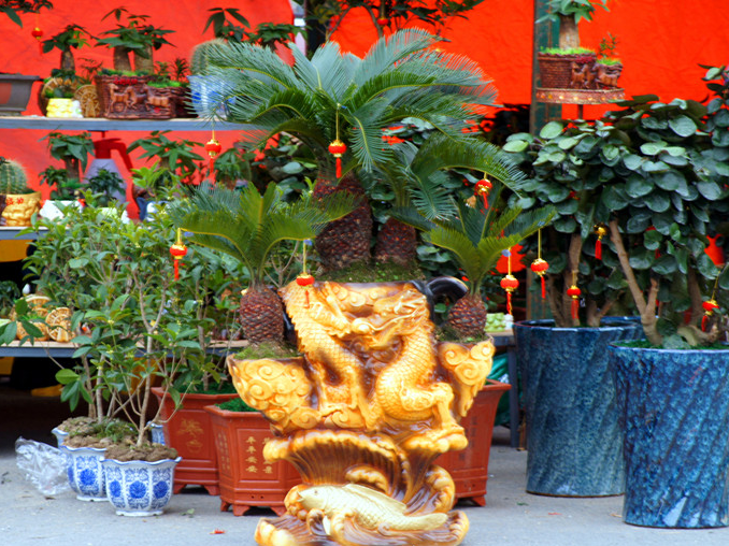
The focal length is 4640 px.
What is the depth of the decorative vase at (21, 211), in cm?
1575.0
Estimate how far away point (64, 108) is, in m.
15.80
